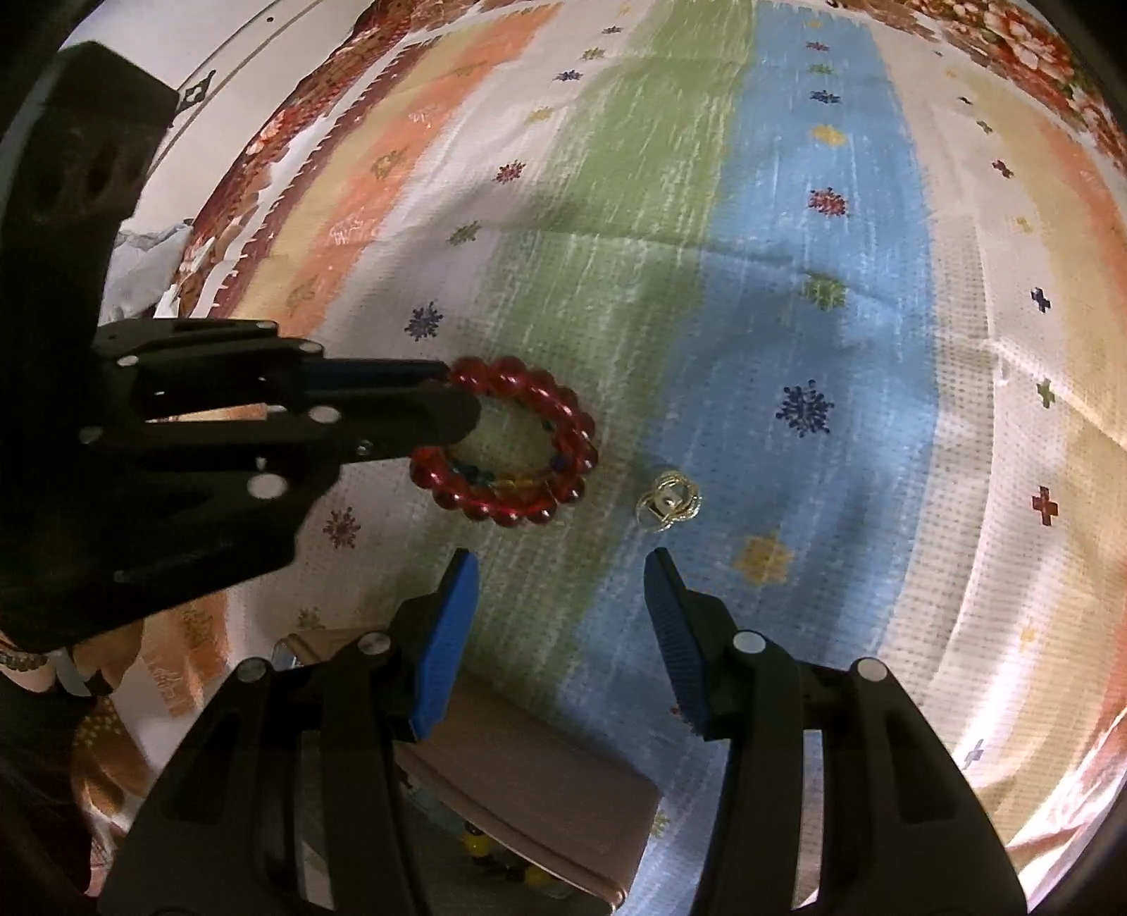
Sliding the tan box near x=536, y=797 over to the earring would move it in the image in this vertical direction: up.
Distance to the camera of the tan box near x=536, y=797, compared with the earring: closer.
